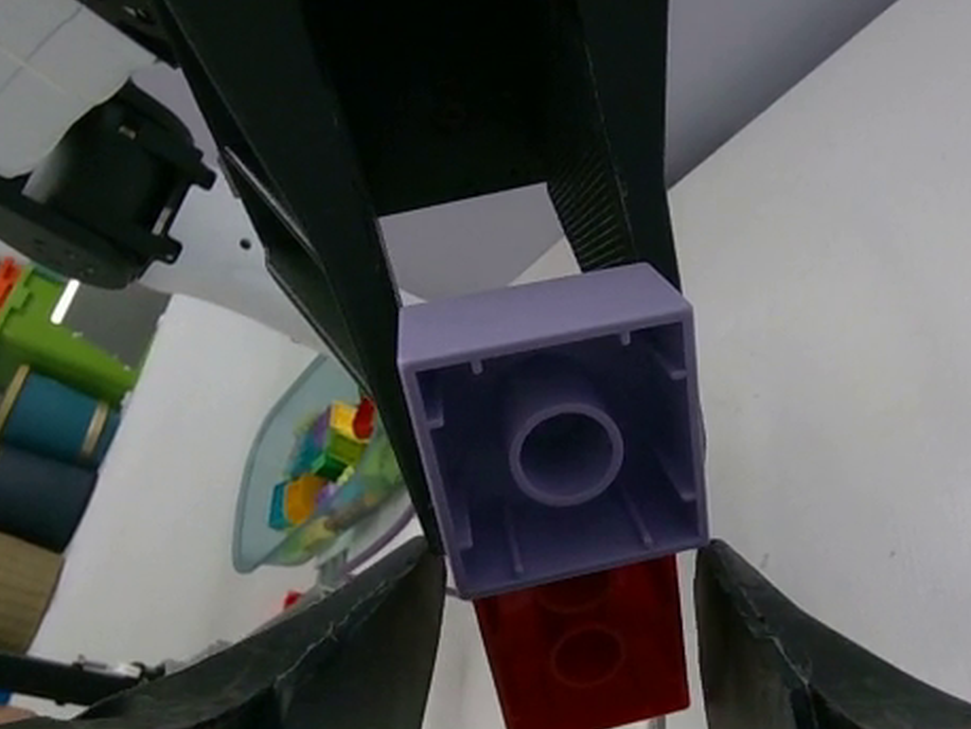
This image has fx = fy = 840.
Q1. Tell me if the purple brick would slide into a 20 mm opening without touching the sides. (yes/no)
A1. no

